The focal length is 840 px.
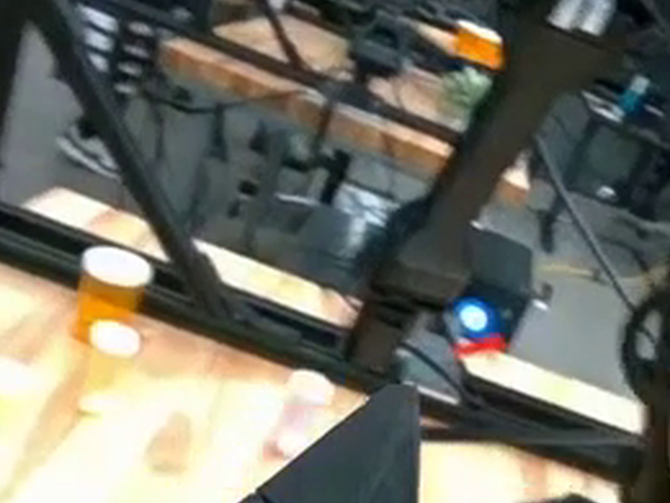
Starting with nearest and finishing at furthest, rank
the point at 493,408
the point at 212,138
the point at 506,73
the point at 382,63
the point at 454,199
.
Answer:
the point at 506,73 < the point at 454,199 < the point at 493,408 < the point at 212,138 < the point at 382,63

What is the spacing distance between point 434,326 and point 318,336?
0.104 m

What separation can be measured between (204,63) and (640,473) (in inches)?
59.44

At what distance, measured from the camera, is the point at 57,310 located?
0.705m

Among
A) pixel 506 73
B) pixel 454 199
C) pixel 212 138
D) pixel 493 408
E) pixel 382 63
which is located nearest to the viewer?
pixel 506 73

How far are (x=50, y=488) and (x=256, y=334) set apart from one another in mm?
243

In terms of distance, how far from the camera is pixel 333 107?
5.530 ft

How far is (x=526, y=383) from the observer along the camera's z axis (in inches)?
31.87

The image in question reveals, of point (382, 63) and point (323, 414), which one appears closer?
point (323, 414)

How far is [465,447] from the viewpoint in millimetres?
696

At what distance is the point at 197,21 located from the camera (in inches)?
74.05

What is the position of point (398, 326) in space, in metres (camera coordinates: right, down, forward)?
(0.057, 0.064, 0.718)

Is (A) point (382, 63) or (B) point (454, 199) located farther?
(A) point (382, 63)

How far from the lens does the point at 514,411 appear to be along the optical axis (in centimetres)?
74.5

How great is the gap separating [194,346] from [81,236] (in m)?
0.158

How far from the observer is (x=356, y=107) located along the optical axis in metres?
1.717

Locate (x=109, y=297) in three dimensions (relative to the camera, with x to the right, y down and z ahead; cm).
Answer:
(-16.1, 3.5, 65.0)

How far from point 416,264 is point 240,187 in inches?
79.52

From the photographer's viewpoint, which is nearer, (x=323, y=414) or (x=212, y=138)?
(x=323, y=414)

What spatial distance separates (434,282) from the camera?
68.6cm

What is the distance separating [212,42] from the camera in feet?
5.928

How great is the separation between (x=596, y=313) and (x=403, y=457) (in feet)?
12.048

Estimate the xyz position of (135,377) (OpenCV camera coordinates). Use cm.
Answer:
(-14.4, 9.4, 65.1)
